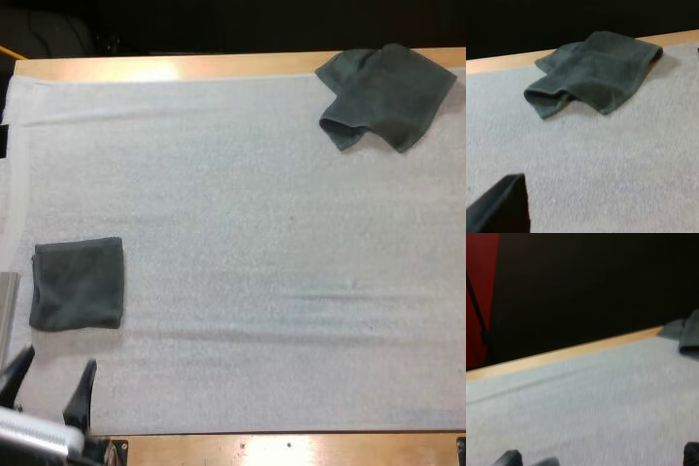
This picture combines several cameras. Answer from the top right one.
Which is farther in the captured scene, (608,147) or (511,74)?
(511,74)

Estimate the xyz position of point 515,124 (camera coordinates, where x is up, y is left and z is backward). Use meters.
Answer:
(-0.014, 0.112, -0.664)

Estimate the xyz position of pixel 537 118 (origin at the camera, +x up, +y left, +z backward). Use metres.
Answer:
(-0.003, 0.076, -0.664)

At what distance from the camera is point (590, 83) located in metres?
0.663

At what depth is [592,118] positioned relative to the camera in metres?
0.642

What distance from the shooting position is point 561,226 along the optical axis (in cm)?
49.8

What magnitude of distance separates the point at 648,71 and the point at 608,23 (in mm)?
583

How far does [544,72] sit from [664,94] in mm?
240

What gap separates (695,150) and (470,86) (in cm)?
44.8

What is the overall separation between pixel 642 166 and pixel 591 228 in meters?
0.118

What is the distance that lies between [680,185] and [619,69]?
264 millimetres

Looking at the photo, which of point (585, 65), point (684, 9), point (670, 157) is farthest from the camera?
point (684, 9)

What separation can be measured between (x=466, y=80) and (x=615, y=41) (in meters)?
0.305

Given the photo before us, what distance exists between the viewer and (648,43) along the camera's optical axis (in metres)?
0.731

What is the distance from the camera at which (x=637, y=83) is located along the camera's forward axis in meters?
0.685

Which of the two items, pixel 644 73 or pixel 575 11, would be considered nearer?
pixel 644 73

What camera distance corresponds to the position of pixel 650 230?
0.471 m

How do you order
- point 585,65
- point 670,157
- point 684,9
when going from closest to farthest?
1. point 670,157
2. point 585,65
3. point 684,9

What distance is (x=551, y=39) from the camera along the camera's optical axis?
4.304 feet

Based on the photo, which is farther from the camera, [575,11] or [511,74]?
[575,11]

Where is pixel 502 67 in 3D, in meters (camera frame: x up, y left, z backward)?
(0.100, 0.162, -0.804)

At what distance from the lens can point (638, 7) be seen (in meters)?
1.211

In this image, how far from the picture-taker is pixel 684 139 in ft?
1.883
